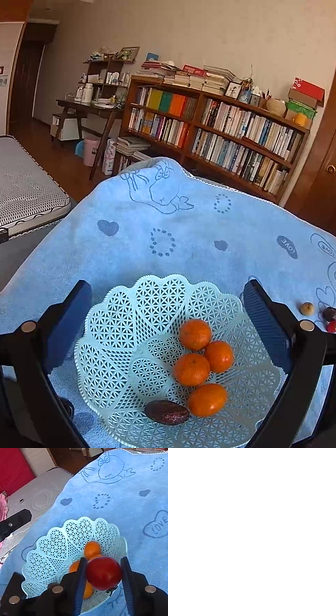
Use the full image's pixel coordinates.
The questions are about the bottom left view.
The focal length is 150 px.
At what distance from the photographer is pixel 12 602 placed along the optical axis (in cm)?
7.0

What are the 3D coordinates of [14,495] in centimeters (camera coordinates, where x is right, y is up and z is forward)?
(-124.3, 61.2, 231.6)

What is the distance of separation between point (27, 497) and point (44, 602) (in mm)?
2050

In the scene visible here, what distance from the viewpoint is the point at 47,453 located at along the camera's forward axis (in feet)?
10.815

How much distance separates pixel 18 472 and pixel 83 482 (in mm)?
3130

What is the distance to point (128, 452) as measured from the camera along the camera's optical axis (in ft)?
1.661

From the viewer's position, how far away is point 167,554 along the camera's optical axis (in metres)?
0.236

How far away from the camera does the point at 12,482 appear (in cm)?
292.7

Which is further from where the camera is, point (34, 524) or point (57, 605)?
point (34, 524)

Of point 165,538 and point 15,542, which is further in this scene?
point 15,542

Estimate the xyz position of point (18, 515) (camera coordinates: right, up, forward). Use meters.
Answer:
(-0.087, 0.020, 0.178)

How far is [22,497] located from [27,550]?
6.319ft

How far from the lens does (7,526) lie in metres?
0.156

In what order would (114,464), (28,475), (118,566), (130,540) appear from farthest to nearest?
(28,475), (114,464), (130,540), (118,566)

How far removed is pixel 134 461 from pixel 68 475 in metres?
1.530

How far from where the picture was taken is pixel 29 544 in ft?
1.230

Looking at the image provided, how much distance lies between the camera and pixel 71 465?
3.519 m

